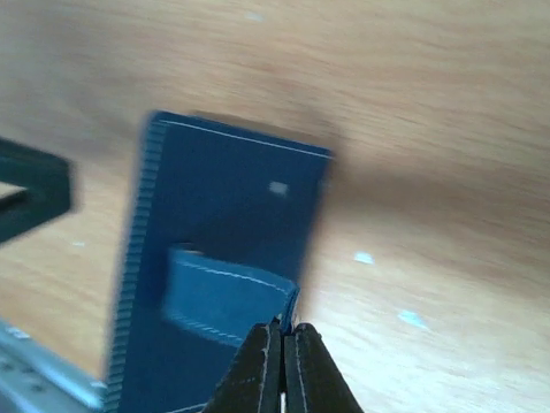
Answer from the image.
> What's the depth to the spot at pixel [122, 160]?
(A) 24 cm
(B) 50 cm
A
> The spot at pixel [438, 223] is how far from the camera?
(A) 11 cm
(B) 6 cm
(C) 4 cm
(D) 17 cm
D
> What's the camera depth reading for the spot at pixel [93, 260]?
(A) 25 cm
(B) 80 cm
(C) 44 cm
A
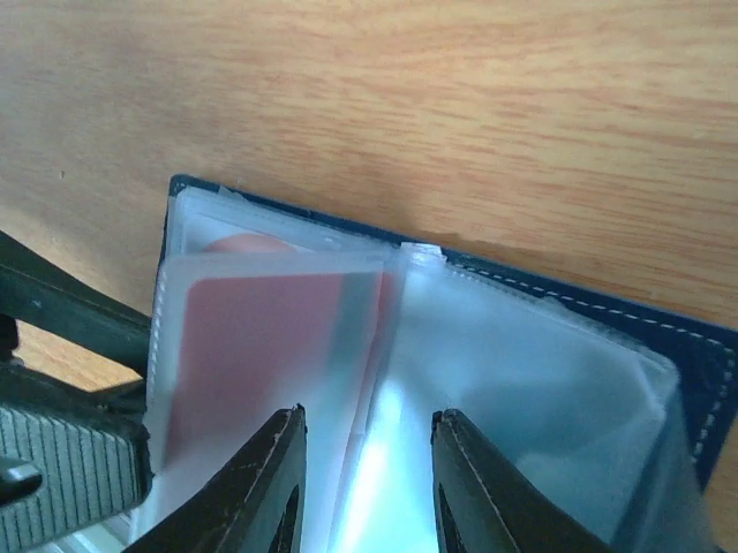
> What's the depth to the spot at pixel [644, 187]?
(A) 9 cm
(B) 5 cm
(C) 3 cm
A
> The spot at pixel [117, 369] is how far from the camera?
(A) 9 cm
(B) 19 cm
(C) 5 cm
B
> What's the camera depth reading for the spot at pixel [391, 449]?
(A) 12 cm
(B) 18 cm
A
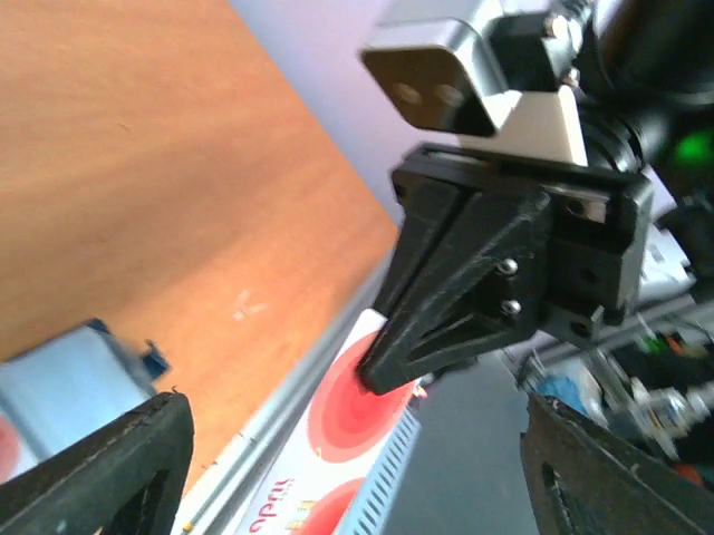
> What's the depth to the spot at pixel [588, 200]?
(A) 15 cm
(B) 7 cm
A
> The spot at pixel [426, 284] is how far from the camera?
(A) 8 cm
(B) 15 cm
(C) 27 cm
B
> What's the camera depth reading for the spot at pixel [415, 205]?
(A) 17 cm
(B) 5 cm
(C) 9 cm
A
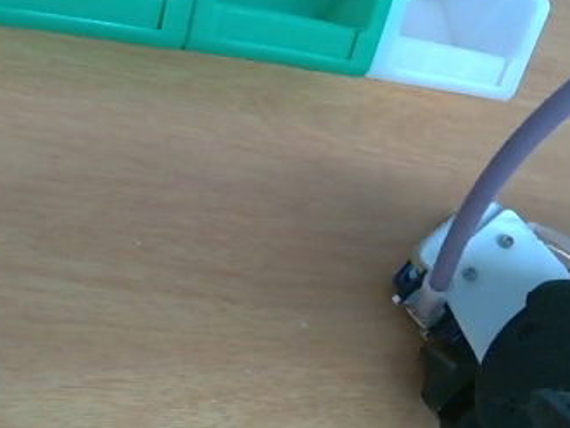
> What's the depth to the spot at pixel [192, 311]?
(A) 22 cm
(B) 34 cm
B
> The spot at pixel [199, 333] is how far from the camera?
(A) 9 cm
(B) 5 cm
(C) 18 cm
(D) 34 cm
D
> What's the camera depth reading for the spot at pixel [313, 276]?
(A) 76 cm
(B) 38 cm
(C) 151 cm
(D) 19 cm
B
